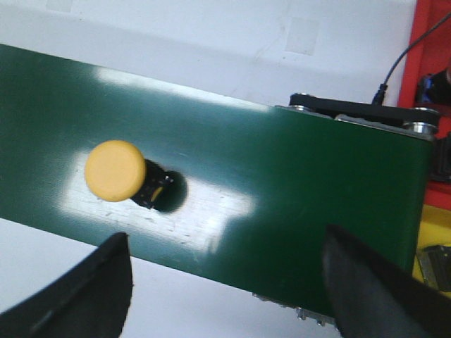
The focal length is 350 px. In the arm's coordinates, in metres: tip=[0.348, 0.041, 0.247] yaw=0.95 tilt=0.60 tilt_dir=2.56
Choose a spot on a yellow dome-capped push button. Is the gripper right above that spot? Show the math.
Yellow dome-capped push button: at (115, 168)
Where the gripper would land: (237, 250)
Gap right in the image ≈ -0.052 m
Gap up in the image ≈ 0.039 m
Image right, in the arm's axes = (cos(yaw), sin(yaw)) = (cos(0.95), sin(0.95)) = (0.582, 0.813)
Image up, in the arm's axes = (-sin(yaw), cos(yaw)) = (-0.813, 0.582)
Move = gap right × image right + gap up × image up = -0.052 × (0.582, 0.813) + 0.039 × (-0.813, 0.582) = (-0.062, -0.020) m
New position = tip + move = (0.348, 0.041) + (-0.062, -0.020) = (0.286, 0.021) m
Length of the move = √((-0.062)² + (-0.020)²) = 0.065 m
Lined up (within 0.02 m)? 0.065 ≥ 0.02, so no
